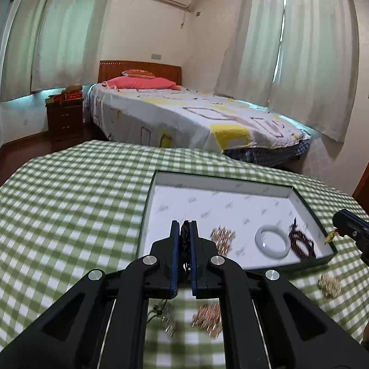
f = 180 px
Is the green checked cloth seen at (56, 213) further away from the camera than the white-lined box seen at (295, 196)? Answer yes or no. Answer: No.
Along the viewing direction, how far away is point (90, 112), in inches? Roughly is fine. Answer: 69 in.
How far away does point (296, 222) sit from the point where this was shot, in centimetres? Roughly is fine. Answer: 31 cm.
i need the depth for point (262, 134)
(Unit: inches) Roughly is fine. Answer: 30 in.
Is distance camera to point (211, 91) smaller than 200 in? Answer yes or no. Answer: Yes.
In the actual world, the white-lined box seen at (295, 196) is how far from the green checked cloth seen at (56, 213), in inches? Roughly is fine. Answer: 20 in.
